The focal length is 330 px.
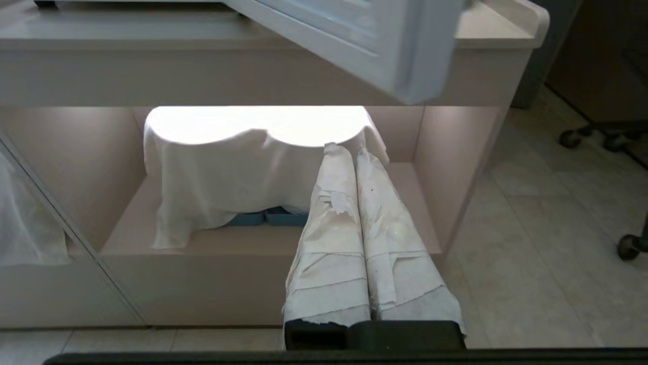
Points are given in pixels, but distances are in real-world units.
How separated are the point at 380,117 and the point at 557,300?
2.979ft

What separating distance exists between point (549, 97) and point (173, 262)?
2362 mm

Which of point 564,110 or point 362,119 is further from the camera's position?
point 564,110

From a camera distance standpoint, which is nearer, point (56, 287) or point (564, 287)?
point (56, 287)

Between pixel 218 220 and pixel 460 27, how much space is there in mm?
650

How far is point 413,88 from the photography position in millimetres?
254

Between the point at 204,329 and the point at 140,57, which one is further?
the point at 204,329

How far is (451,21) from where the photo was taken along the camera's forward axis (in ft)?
0.773

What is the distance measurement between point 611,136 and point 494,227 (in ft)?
3.214

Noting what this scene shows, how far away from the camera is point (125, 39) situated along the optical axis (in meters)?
0.438

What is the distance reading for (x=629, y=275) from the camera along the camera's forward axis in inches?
48.32

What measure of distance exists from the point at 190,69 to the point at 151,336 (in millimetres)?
932

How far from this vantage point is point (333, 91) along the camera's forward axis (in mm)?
501

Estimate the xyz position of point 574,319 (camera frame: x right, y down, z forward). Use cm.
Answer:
(83.5, 46.2, 110.1)

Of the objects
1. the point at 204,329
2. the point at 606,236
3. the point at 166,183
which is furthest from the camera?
the point at 606,236

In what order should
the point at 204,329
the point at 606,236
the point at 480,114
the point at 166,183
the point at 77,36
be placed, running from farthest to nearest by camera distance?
the point at 606,236, the point at 204,329, the point at 166,183, the point at 480,114, the point at 77,36

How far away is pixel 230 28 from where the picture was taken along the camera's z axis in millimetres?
466

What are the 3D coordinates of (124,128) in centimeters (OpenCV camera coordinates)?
(-54.3, -14.5, 88.0)

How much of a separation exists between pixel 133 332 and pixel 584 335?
145.3 cm

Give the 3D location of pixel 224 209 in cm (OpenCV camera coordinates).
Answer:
(-24.5, 6.4, 78.8)

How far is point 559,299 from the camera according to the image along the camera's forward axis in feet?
3.777

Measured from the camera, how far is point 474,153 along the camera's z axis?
0.622 meters

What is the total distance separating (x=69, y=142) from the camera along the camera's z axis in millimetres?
689
